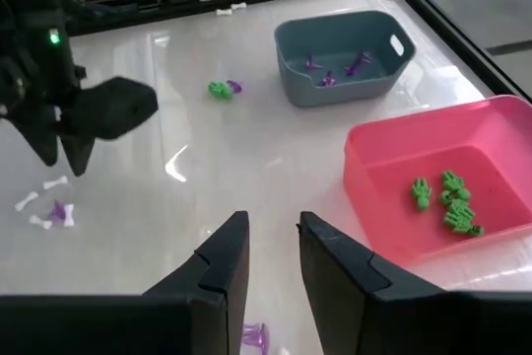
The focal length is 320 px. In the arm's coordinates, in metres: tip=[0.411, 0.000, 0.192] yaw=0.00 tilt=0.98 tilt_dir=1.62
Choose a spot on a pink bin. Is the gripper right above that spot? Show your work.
Pink bin: at (518, 128)
Going straight down, the gripper lands at: (279, 331)
Error right in the picture ≈ 0.241 m
Error up in the picture ≈ 0.171 m
Picture right, in the arm's axes = (cos(yaw), sin(yaw)) = (cos(0.00), sin(0.00)) = (1.000, 0.000)
Picture up, in the arm's axes = (-sin(yaw), cos(yaw)) = (0.000, 1.000)
Move = error right · picture right + error up · picture up = 0.241 · (1.000, 0.000) + 0.171 · (0.000, 1.000) = (0.241, 0.171) m
Goal = tip + move = (0.411, 0.000) + (0.241, 0.171) = (0.652, 0.171) m
Distance to move = √(0.241² + 0.171²) = 0.296 m
Lined up (within 0.02 m)? 0.296 ≥ 0.02, so no
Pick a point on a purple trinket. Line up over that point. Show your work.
Purple trinket: at (254, 338)
Going straight down, the gripper lands at: (279, 331)
Error right in the picture ≈ -0.021 m
Error up in the picture ≈ -0.005 m
Picture right, in the arm's axes = (cos(yaw), sin(yaw)) = (cos(0.00), sin(0.00)) = (1.000, 0.000)
Picture up, in the arm's axes = (-sin(yaw), cos(yaw)) = (0.000, 1.000)
Move = error right · picture right + error up · picture up = -0.021 · (1.000, 0.000) + (-0.005) · (0.000, 1.000) = (-0.021, -0.005) m
Goal = tip + move = (0.411, 0.000) + (-0.021, -0.005) = (0.390, -0.005) m
Distance to move = √((-0.021)² + (-0.005)²) = 0.022 m
Already lined up (within 0.02 m)? 0.022 ≥ 0.02, so no
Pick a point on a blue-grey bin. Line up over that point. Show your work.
Blue-grey bin: at (385, 80)
Going straight down, the gripper lands at: (279, 331)
Error right in the picture ≈ 0.133 m
Error up in the picture ≈ 0.255 m
Picture right, in the arm's axes = (cos(yaw), sin(yaw)) = (cos(0.00), sin(0.00)) = (1.000, 0.000)
Picture up, in the arm's axes = (-sin(yaw), cos(yaw)) = (0.000, 1.000)
Move = error right · picture right + error up · picture up = 0.133 · (1.000, 0.000) + 0.255 · (0.000, 1.000) = (0.133, 0.255) m
Goal = tip + move = (0.411, 0.000) + (0.133, 0.255) = (0.544, 0.255) m
Distance to move = √(0.133² + 0.255²) = 0.288 m
Already lined up (within 0.02 m)? 0.288 ≥ 0.02, so no
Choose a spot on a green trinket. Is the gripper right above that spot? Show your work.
Green trinket: at (221, 89)
Going straight down, the gripper lands at: (279, 331)
Error right in the picture ≈ -0.063 m
Error up in the picture ≈ 0.279 m
Picture right, in the arm's axes = (cos(yaw), sin(yaw)) = (cos(0.00), sin(0.00)) = (1.000, 0.000)
Picture up, in the arm's axes = (-sin(yaw), cos(yaw)) = (0.000, 1.000)
Move = error right · picture right + error up · picture up = -0.063 · (1.000, 0.000) + 0.279 · (0.000, 1.000) = (-0.063, 0.279) m
Goal = tip + move = (0.411, 0.000) + (-0.063, 0.279) = (0.348, 0.279) m
Distance to move = √((-0.063)² + 0.279²) = 0.286 m
Lined up (within 0.02 m)? 0.286 ≥ 0.02, so no
